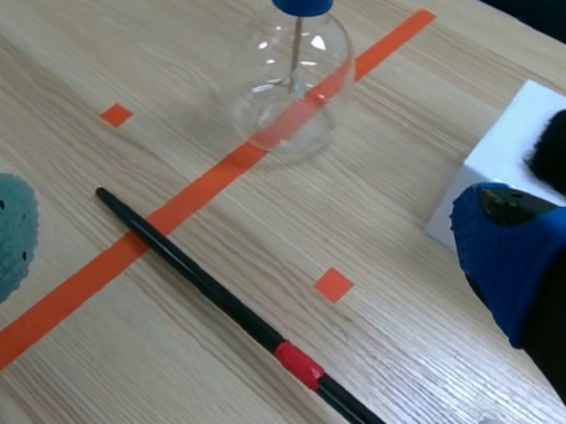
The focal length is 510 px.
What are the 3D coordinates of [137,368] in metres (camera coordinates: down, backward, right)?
(0.088, -0.293, -0.082)

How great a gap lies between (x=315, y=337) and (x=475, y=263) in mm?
225

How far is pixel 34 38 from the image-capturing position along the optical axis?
44.2 cm

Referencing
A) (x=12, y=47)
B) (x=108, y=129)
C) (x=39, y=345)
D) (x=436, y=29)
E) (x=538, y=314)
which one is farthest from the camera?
(x=436, y=29)

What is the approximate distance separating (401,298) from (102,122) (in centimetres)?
25.8

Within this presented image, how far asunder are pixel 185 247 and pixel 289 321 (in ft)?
0.276

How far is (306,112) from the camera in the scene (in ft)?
1.171

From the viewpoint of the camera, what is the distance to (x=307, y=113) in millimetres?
358

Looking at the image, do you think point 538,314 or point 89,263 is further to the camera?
point 89,263

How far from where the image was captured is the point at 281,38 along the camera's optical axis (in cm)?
32.8

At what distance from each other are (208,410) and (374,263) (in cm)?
14.0

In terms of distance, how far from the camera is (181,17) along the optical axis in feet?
1.573

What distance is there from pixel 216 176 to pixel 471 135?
217 millimetres

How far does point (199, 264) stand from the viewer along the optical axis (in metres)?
0.333

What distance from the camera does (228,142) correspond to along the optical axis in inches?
15.56

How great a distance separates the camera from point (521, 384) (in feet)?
1.006

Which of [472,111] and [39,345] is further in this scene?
[472,111]

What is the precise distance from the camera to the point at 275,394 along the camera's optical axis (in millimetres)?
292

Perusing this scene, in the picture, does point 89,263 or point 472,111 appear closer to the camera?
point 89,263

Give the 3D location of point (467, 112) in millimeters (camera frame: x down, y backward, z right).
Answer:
(-88, -441, 163)

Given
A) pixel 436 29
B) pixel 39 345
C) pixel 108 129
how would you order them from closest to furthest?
pixel 39 345 → pixel 108 129 → pixel 436 29

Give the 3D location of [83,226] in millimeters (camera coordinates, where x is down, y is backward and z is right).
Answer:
(10, -341, -132)

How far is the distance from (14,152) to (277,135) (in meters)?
0.192
